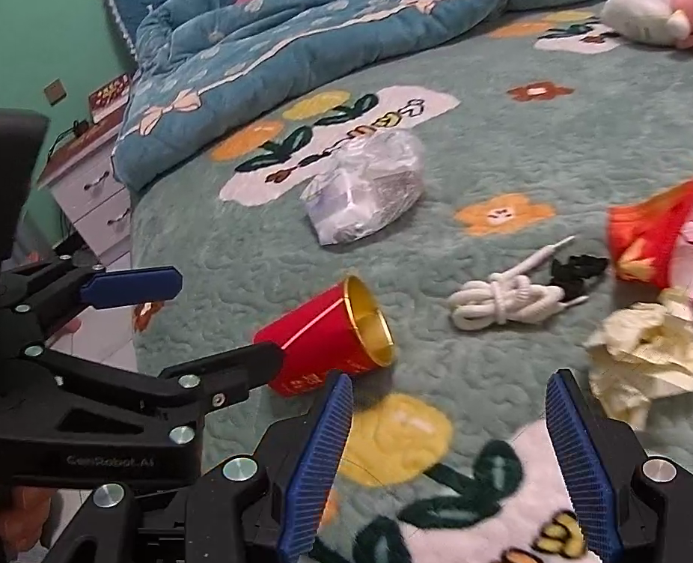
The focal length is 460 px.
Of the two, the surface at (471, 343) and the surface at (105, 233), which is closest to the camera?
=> The surface at (471, 343).
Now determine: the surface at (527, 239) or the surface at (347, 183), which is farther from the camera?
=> The surface at (347, 183).
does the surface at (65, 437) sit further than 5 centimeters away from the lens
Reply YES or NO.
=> YES.
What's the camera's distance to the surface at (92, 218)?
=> About 158.6 centimeters.
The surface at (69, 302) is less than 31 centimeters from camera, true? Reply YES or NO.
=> YES.
